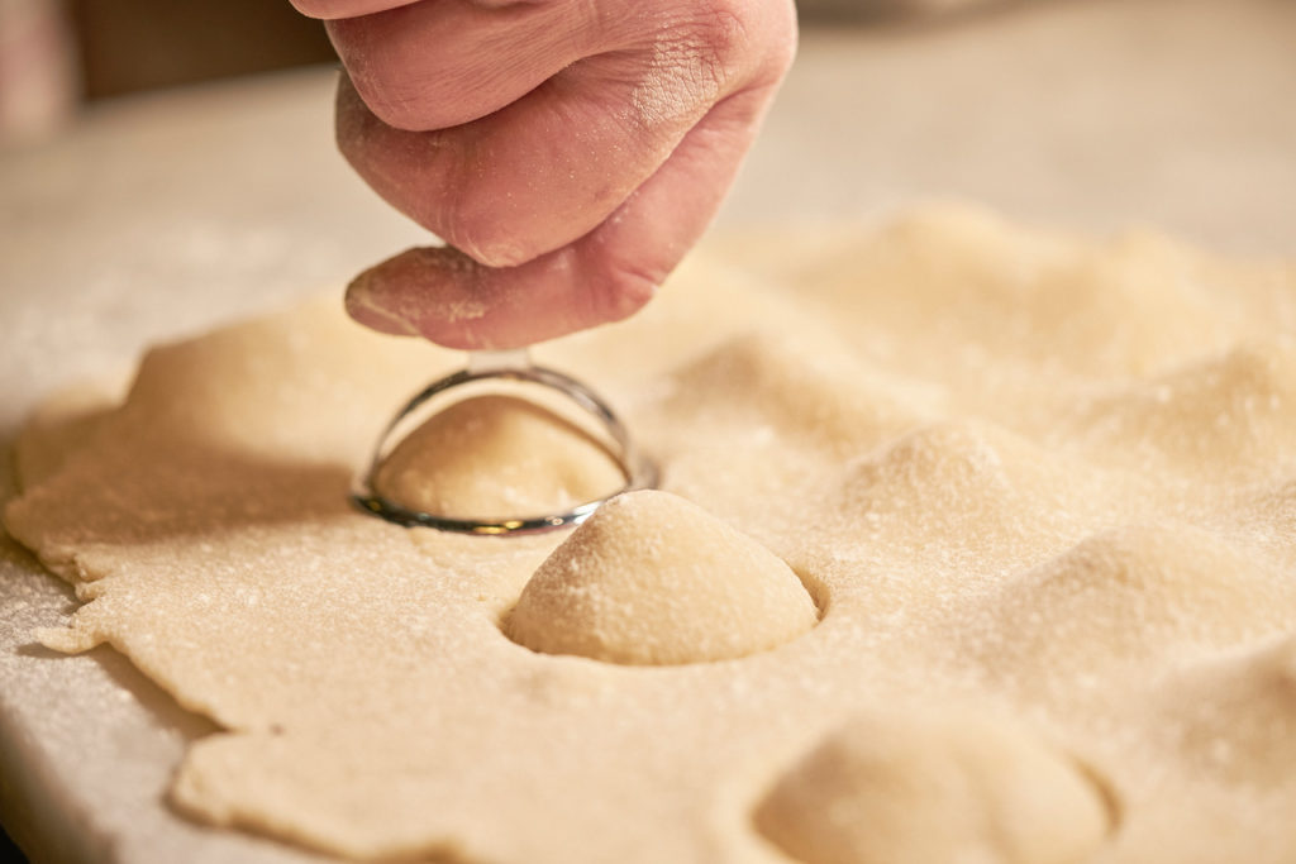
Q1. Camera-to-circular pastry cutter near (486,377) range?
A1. 15.2 in.

